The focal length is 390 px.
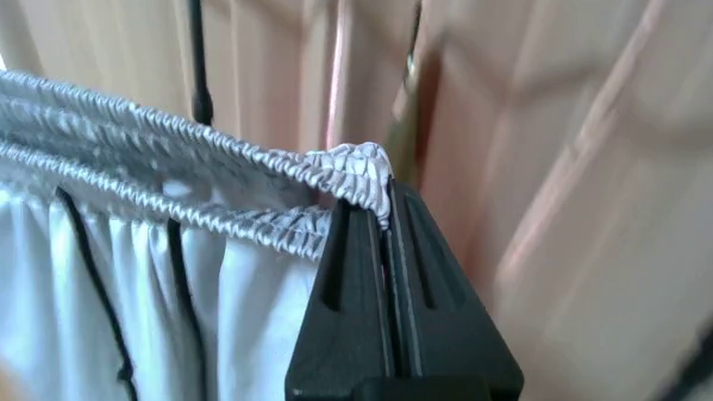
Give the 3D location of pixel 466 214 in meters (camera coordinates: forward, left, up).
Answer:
(0.680, -0.191, -0.025)

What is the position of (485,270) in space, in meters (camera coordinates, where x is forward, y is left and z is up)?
(0.719, -0.237, -0.130)

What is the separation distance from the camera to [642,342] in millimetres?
665

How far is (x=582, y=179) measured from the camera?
1.883ft

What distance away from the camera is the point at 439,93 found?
0.593 metres

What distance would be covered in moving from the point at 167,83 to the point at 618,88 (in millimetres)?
810

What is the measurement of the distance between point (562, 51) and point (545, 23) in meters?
0.044

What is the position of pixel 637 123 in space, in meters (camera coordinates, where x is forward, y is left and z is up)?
(0.514, -0.369, 0.101)

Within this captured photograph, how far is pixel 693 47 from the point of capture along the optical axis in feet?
1.490

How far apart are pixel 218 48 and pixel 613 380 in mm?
970

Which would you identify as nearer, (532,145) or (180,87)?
(532,145)

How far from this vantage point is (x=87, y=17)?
805mm

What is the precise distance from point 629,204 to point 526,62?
25.5 cm

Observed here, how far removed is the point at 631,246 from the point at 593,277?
0.260ft

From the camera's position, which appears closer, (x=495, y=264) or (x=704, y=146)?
(x=704, y=146)

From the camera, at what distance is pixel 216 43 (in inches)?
28.59

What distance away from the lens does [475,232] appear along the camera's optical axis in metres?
0.689

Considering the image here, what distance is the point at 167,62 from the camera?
0.787 m

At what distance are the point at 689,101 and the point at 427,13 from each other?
0.343 m

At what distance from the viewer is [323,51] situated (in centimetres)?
63.3
